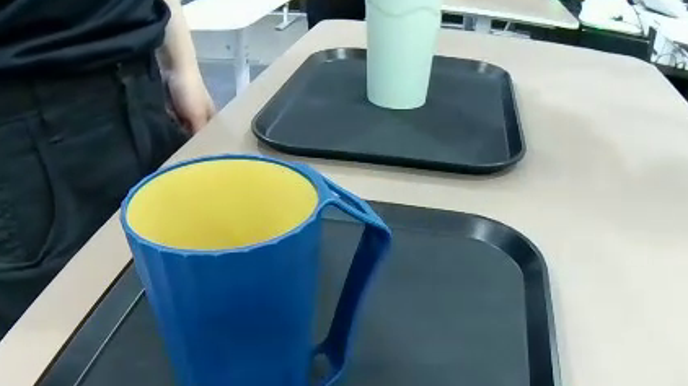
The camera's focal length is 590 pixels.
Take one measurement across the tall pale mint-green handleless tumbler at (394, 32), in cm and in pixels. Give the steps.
Physical span: about 7.3 cm
Edge pixels: (369, 32), (437, 32)
Span in the image = 437 - 369 = 68 px
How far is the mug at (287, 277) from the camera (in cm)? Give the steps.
Physical span: about 10.4 cm
Edge pixels: (159, 325), (390, 240)
Span in the image = sqrt((390 - 159)^2 + (325 - 240)^2) = 246 px
Depth = focal length * physical span / span in the image = 590 * 10.4 / 246 = 24.9 cm
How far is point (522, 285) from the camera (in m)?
0.38
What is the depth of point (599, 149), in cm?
59.5
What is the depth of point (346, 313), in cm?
27.9
